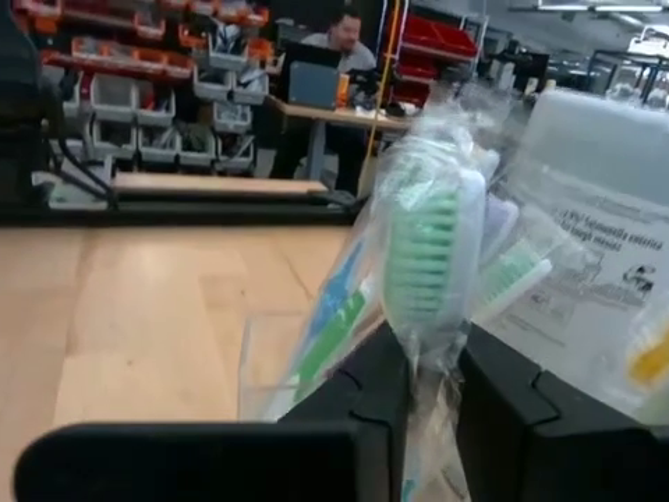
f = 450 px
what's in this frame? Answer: A black gripper holds a toothbrush in clear plastic wrap above a light wood table, with more wrapped toothbrushes beside it and a person at a desk behind near shelves of parts bins.
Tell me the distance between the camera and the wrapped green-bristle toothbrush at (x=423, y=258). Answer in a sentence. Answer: It's 9 cm away.
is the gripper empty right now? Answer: No, it's holding something.
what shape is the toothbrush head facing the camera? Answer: Long oval, rounded at the top
